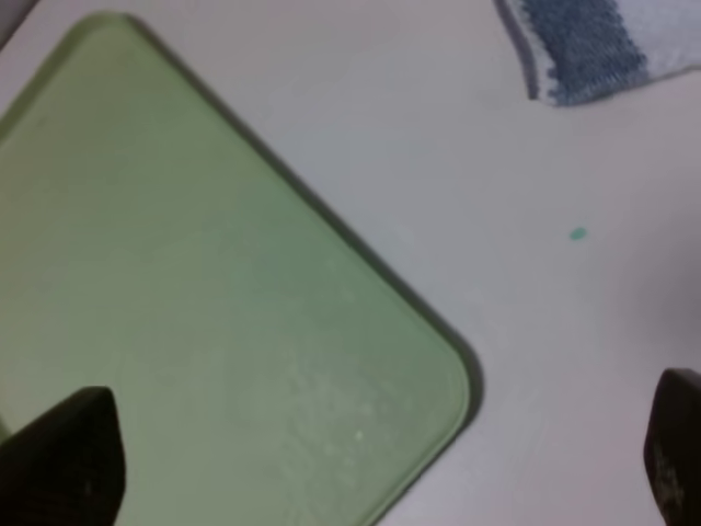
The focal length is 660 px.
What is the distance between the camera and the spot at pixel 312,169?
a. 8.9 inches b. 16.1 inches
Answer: b. 16.1 inches
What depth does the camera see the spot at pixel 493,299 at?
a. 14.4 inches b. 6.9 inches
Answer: a. 14.4 inches
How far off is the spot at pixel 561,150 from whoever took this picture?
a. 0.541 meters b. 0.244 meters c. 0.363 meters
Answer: c. 0.363 meters
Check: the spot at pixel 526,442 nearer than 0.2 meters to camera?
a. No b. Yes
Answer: a. No
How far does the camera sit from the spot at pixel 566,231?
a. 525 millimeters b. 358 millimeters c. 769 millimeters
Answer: b. 358 millimeters
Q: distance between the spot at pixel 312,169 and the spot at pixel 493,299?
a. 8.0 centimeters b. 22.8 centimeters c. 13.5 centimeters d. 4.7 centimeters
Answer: c. 13.5 centimeters
